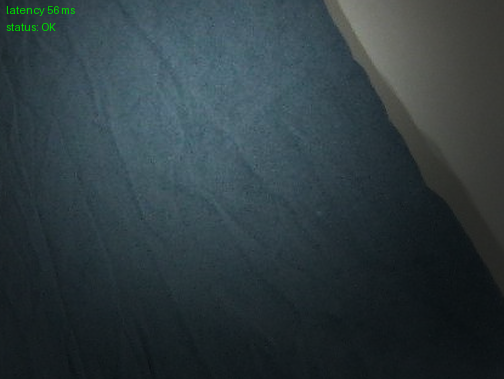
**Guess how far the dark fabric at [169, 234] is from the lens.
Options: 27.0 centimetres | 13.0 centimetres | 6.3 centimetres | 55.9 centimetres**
27.0 centimetres

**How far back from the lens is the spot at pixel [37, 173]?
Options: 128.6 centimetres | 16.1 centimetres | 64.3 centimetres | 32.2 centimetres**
32.2 centimetres

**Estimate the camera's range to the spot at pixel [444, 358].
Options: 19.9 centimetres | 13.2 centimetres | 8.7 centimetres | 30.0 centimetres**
19.9 centimetres

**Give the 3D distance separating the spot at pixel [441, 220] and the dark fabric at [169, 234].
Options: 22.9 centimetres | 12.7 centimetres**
12.7 centimetres

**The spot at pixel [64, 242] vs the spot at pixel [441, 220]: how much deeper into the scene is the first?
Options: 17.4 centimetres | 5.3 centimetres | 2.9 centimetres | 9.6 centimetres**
9.6 centimetres

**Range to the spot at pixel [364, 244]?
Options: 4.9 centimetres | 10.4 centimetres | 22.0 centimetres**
22.0 centimetres

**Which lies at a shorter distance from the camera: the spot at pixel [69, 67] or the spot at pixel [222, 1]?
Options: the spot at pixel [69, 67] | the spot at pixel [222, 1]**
the spot at pixel [222, 1]

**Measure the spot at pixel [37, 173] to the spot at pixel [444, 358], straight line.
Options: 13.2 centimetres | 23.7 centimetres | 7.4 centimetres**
23.7 centimetres

